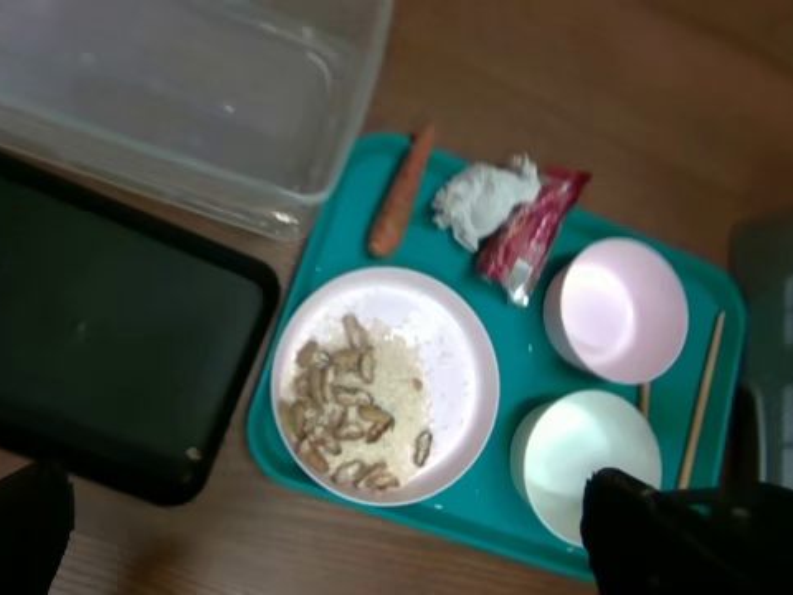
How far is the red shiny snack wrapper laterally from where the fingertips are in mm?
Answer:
right: 156
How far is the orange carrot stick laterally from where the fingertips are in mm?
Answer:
right: 50
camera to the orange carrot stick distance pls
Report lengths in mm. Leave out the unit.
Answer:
436
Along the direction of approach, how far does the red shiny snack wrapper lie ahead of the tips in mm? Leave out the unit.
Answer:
354
